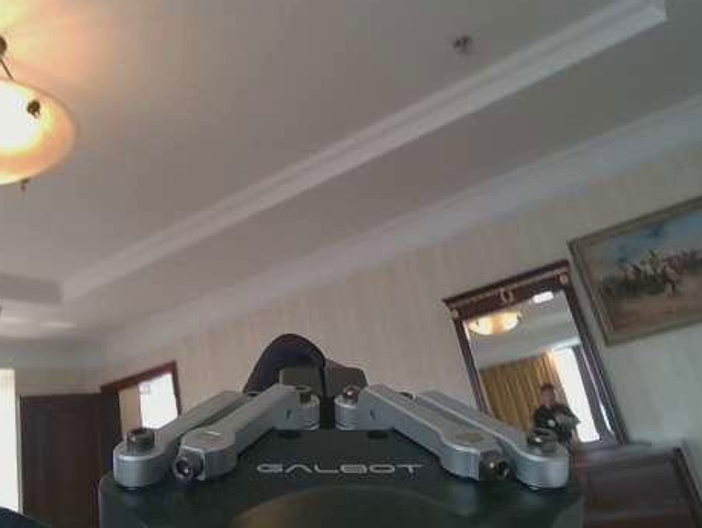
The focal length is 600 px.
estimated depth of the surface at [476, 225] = 370.6 centimetres.
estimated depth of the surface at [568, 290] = 336.5 centimetres.
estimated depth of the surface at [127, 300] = 424.1 centimetres.
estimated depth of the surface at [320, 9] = 213.5 centimetres.
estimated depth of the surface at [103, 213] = 317.0 centimetres.
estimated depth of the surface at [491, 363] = 349.6 centimetres.
